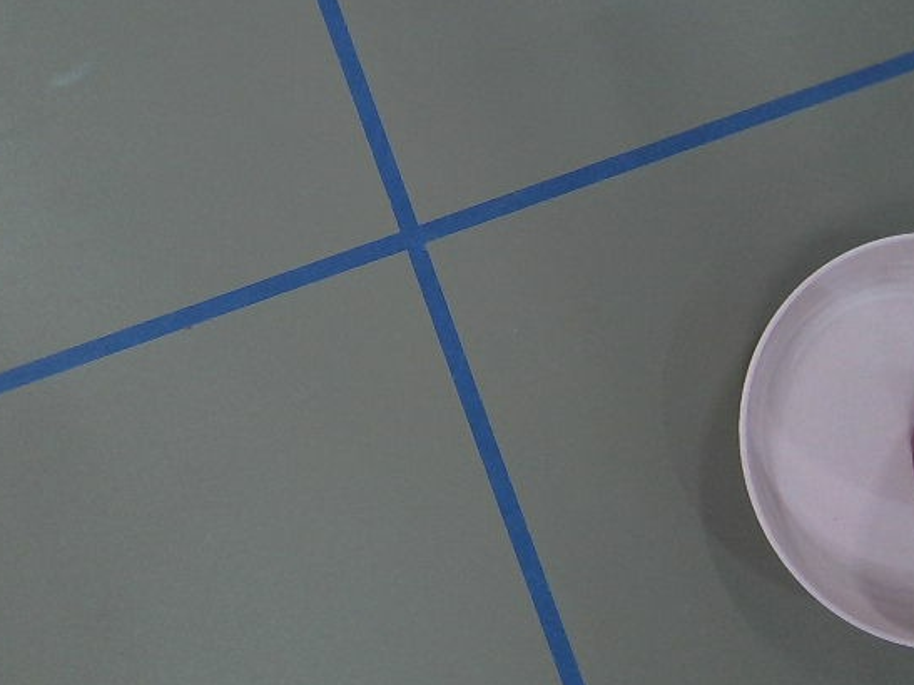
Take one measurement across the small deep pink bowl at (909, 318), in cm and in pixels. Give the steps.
True span ≈ 18.8 cm
Edges: (878, 241), (878, 635)
Apparent span = 635 - 241 = 394 px
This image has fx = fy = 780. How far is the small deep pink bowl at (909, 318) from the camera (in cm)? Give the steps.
Depth = focal length × true span / apparent span = 780 × 18.8 / 394 = 37.2 cm
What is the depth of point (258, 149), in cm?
40.9
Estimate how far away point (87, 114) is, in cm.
41.0
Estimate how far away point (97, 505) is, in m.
0.390
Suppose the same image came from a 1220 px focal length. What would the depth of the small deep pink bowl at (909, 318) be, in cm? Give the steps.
Depth = focal length × true span / apparent span = 1220 × 18.8 / 394 = 58.2 cm
